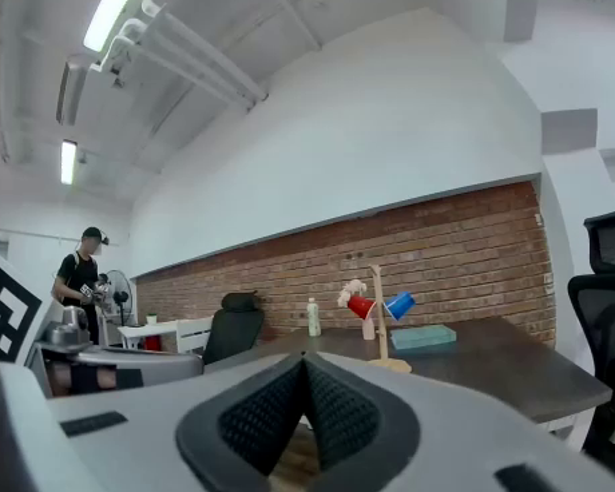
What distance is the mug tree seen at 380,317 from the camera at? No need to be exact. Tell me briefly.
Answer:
It's about 0.6 m away.
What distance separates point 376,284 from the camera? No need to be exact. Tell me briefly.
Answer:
Roughly 0.6 m from the viewpoint.
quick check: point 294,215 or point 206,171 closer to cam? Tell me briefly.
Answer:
Closer: point 294,215
